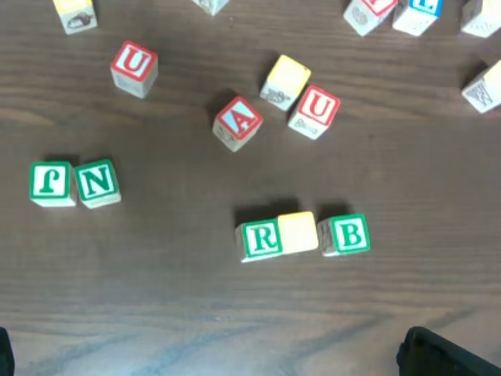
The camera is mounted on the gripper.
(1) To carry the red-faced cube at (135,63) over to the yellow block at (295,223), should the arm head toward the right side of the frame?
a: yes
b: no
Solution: a
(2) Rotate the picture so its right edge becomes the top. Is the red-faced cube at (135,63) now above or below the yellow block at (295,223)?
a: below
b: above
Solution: a
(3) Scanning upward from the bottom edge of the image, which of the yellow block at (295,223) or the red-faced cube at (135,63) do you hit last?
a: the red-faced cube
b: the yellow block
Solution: a
